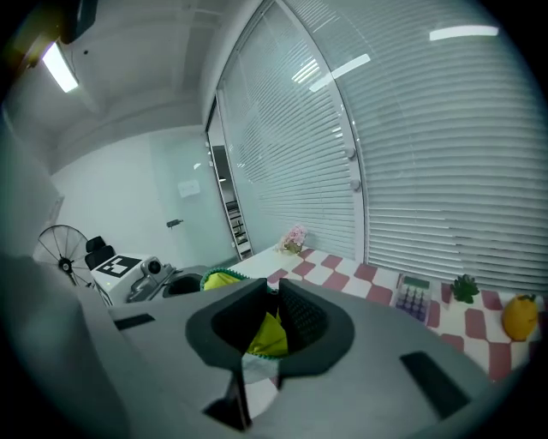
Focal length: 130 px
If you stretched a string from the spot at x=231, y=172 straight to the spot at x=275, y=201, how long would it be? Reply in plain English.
Roughly 0.70 m in a straight line.
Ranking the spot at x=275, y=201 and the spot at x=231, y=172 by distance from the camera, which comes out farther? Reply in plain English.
The spot at x=231, y=172 lies farther out.
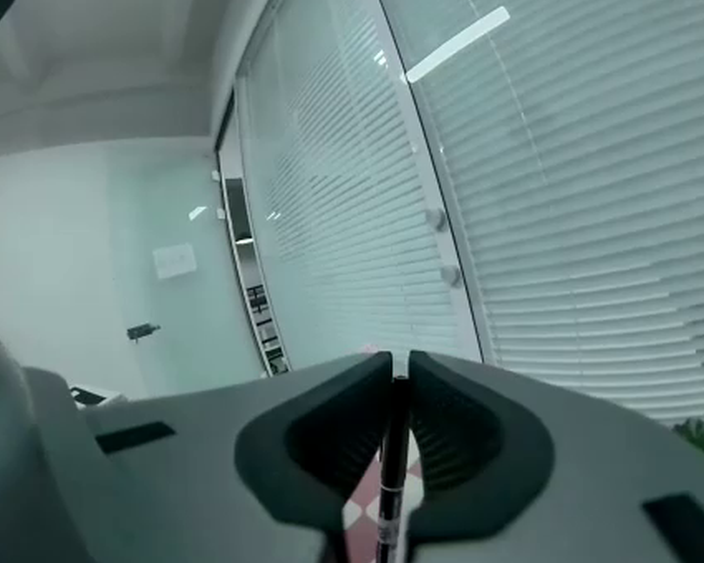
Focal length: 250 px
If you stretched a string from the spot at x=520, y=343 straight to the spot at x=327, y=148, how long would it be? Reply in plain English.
Roughly 0.65 m in a straight line.
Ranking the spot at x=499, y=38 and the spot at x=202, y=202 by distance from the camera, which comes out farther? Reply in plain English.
The spot at x=202, y=202 lies farther out.
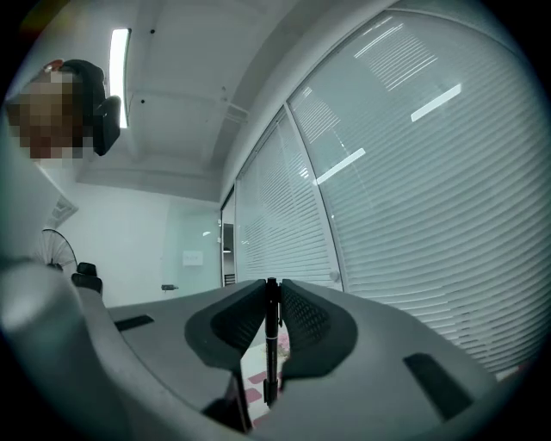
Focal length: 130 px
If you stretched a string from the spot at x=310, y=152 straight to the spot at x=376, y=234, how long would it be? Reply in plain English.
Roughly 0.48 m in a straight line.
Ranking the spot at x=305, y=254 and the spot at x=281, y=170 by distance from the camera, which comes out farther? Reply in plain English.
The spot at x=281, y=170 lies farther out.
